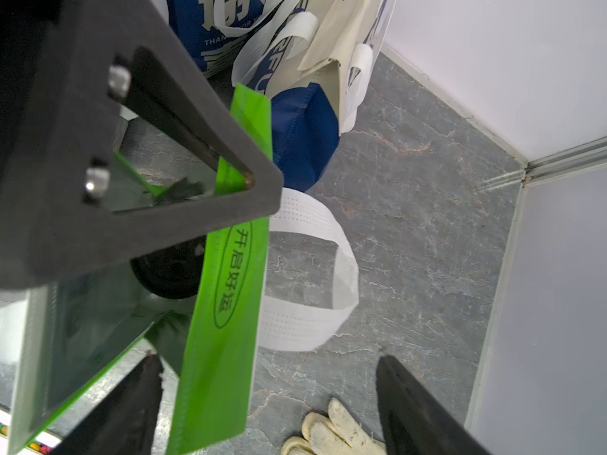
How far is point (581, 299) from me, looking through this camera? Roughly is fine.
22 in
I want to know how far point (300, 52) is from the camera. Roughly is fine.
9 in
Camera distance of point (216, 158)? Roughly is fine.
4 in
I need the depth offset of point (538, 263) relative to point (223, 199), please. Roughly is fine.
21 in
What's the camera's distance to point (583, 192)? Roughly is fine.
24 in
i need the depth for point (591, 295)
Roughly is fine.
21 in
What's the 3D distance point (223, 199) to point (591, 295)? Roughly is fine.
27 in
